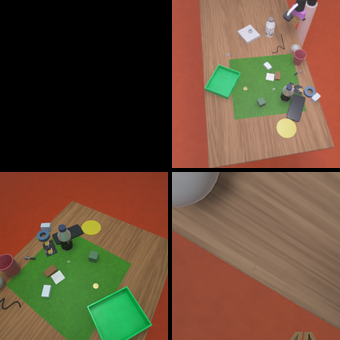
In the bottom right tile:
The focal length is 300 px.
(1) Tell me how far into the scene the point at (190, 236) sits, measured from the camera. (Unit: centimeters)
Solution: Along the camera's viewing axis, the point at (190, 236) is 24.5 cm out.
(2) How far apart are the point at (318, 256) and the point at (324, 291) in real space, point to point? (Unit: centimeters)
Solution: The segment joining the point at (318, 256) and the point at (324, 291) has a length of 3.1 cm.
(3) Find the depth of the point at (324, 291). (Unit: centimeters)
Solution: The depth at the point at (324, 291) is 23.3 cm.
